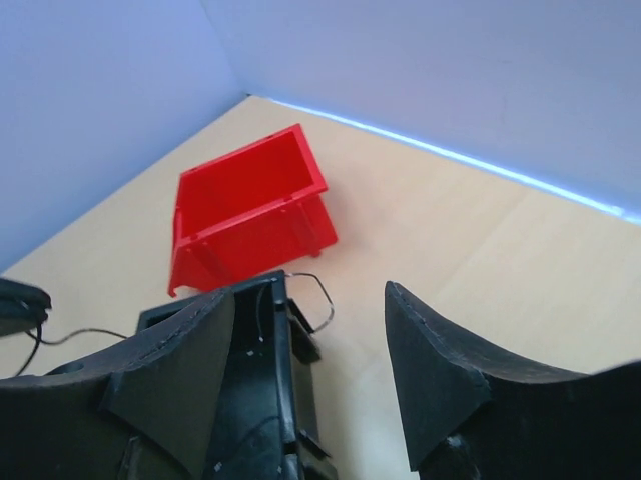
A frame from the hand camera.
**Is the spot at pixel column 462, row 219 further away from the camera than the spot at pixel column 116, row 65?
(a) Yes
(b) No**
(b) No

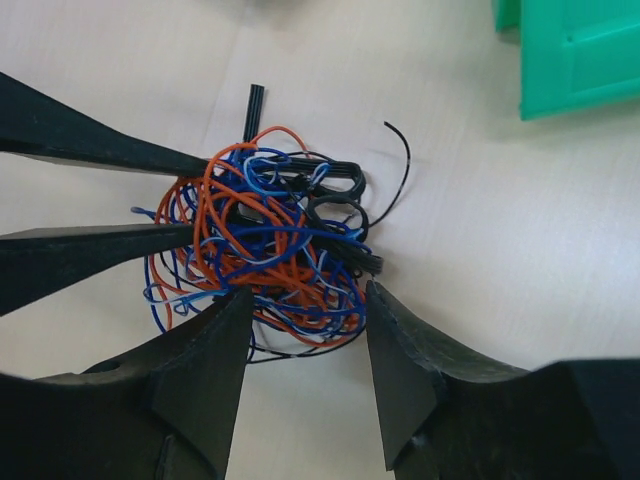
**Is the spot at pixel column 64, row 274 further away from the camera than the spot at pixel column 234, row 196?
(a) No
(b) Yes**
(a) No

